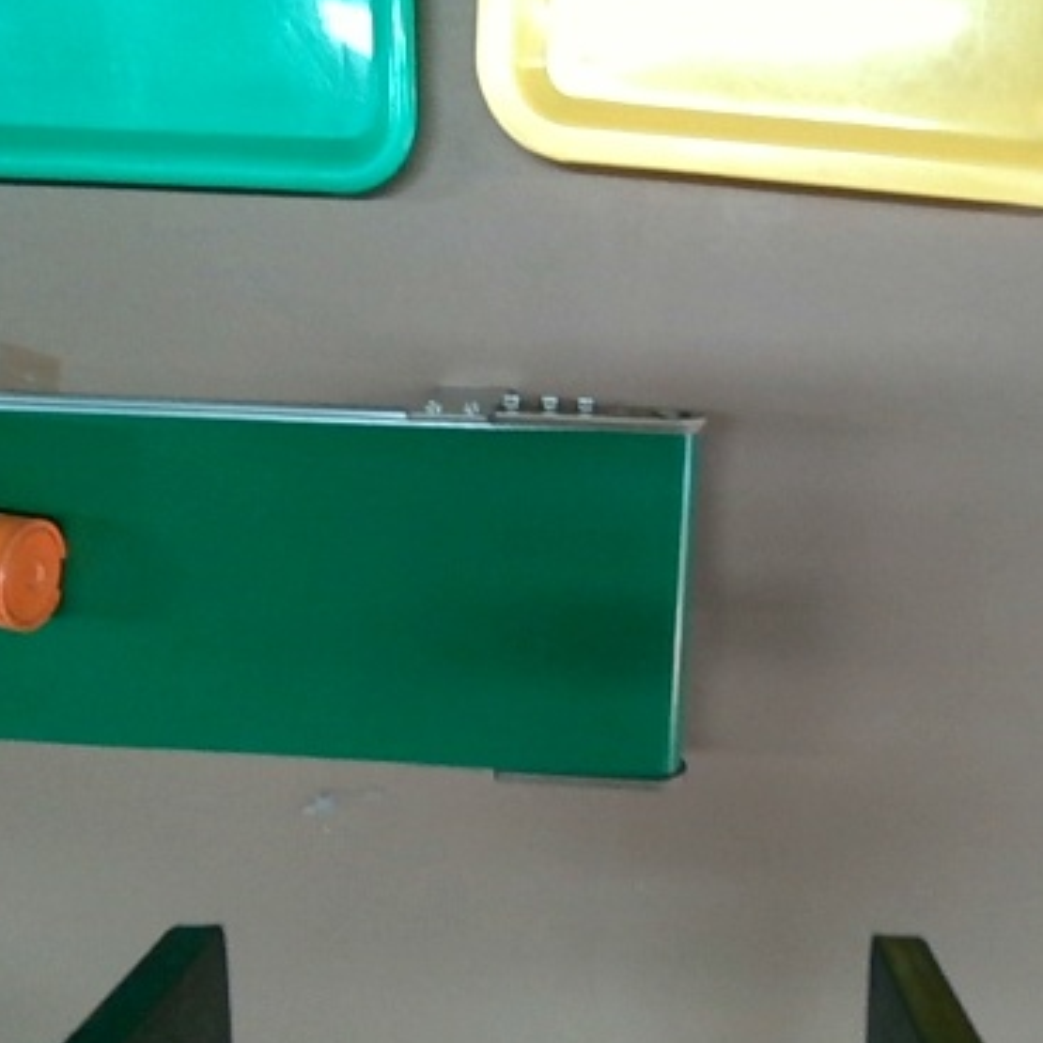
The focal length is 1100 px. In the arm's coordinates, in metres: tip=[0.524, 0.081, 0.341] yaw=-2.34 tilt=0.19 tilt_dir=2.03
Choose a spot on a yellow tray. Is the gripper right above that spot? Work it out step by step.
Yellow tray: at (920, 38)
Spot straight below the gripper: (640, 507)
Error right in the picture ≈ 0.110 m
Error up in the picture ≈ 0.178 m
Picture right, in the arm's axes = (cos(yaw), sin(yaw)) = (cos(-2.34), sin(-2.34)) = (-0.696, -0.718)
Picture up, in the arm's axes = (-sin(yaw), cos(yaw)) = (0.718, -0.696)
Move = error right × picture right + error up × picture up = 0.110 × (-0.696, -0.718) + 0.178 × (0.718, -0.696) = (0.051, -0.203) m
Target = tip + move = (0.524, 0.081) + (0.051, -0.203) = (0.575, -0.122) m
Distance to move = √(0.051² + (-0.203)²) = 0.209 m
Lined up (within 0.02 m)? 0.209 ≥ 0.02, so no
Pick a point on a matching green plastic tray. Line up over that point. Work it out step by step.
Matching green plastic tray: at (150, 35)
Spot straight below the gripper: (640, 507)
Error right in the picture ≈ -0.202 m
Error up in the picture ≈ 0.186 m
Picture right, in the arm's axes = (cos(yaw), sin(yaw)) = (cos(-2.34), sin(-2.34)) = (-0.696, -0.718)
Picture up, in the arm's axes = (-sin(yaw), cos(yaw)) = (0.718, -0.696)
Move = error right × picture right + error up × picture up = -0.202 × (-0.696, -0.718) + 0.186 × (0.718, -0.696) = (0.274, 0.016) m
Target = tip + move = (0.524, 0.081) + (0.274, 0.016) = (0.798, 0.097) m
Distance to move = √(0.274² + 0.016²) = 0.274 m
Lined up before moving (within 0.02 m)? 0.274 ≥ 0.02, so no
